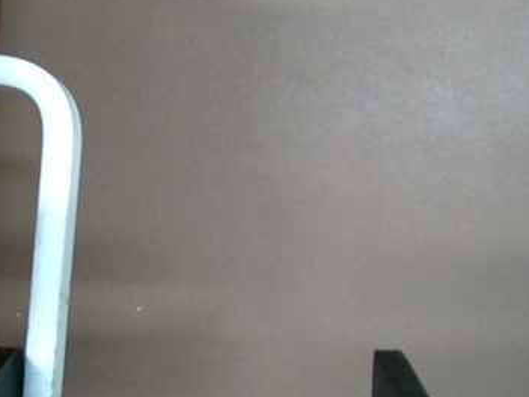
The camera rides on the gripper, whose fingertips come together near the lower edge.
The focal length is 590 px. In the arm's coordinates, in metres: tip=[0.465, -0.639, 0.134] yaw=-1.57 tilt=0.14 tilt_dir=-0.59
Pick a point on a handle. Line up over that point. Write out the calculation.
Handle: at (55, 252)
Spot straight below the gripper: (198, 291)
Offset right in the image ≈ -0.034 m
Offset up in the image ≈ 0.042 m
Image right, in the arm's axes = (cos(yaw), sin(yaw)) = (cos(-1.57), sin(-1.57)) = (0.001, -1.000)
Image up, in the arm's axes = (-sin(yaw), cos(yaw)) = (1.000, 0.001)
Move = offset right · image right + offset up · image up = -0.034 · (0.001, -1.000) + 0.042 · (1.000, 0.001) = (0.042, 0.034) m
New position = tip + move = (0.465, -0.639) + (0.042, 0.034) = (0.507, -0.605) m
Distance to move = √(0.042² + 0.034²) = 0.054 m
Lined up to begin with (within 0.02 m)? 0.054 ≥ 0.02, so no
